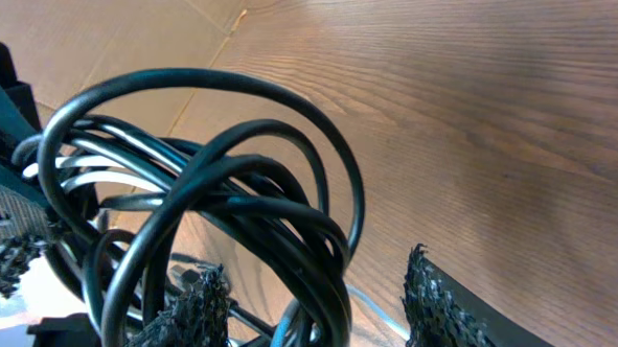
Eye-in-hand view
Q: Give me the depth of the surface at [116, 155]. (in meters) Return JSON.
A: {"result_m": 0.081}
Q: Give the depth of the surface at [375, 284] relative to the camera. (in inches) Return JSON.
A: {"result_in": 12.1}
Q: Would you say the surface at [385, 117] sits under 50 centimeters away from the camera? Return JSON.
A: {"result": true}
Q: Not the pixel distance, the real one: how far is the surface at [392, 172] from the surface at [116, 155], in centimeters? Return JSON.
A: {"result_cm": 29.7}
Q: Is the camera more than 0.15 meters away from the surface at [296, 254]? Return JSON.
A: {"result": false}
